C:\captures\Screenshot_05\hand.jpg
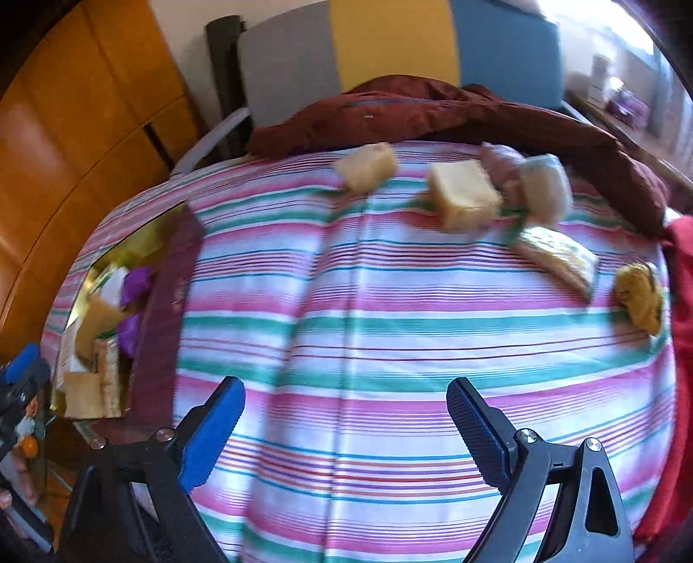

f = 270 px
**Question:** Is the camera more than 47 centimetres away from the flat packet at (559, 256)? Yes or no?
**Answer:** No

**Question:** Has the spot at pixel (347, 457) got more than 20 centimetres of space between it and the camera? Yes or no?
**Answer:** No

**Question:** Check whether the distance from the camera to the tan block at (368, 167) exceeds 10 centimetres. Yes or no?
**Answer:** Yes

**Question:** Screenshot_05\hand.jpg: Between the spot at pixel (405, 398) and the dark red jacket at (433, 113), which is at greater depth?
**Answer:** The dark red jacket at (433, 113)

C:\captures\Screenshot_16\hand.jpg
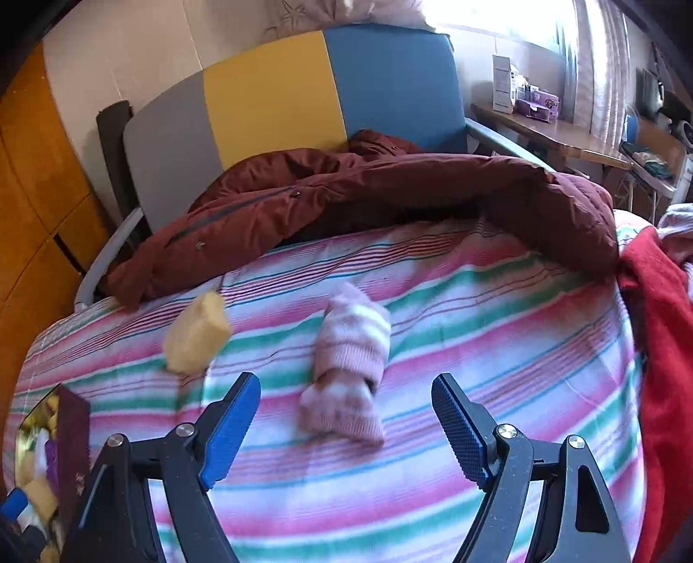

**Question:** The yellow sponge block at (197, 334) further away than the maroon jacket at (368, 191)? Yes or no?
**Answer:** No

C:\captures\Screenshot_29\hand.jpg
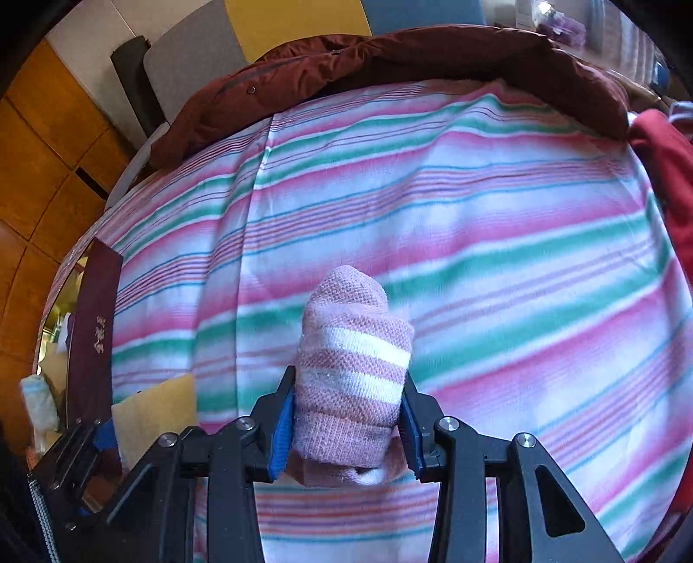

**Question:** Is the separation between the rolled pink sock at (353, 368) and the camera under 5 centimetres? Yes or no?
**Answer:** No

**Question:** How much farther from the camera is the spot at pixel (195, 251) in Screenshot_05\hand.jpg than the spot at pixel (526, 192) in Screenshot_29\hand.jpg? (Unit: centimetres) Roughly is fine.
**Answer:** 14 centimetres

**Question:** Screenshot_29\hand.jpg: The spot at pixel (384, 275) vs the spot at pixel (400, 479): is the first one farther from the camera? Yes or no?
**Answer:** Yes

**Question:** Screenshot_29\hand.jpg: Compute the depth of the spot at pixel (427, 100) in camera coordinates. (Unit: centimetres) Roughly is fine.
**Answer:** 22 centimetres

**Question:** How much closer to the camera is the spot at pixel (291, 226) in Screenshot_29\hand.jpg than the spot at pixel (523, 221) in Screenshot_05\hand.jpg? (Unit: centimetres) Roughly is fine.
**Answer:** 4 centimetres

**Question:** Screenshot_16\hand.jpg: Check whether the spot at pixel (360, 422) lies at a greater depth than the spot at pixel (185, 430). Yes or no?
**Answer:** Yes

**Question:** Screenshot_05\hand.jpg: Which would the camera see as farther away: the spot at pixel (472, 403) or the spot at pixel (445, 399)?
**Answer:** The spot at pixel (445, 399)

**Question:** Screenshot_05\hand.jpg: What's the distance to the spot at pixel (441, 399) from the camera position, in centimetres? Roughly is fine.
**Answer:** 17 centimetres

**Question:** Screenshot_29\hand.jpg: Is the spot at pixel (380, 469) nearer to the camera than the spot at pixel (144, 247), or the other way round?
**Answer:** The spot at pixel (380, 469)

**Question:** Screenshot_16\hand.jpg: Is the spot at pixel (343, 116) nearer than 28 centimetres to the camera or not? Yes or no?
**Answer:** No

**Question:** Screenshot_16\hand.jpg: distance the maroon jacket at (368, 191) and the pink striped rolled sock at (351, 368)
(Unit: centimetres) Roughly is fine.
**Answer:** 19 centimetres

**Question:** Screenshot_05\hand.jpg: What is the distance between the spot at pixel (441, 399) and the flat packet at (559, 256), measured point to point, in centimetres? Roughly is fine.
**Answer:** 17 centimetres

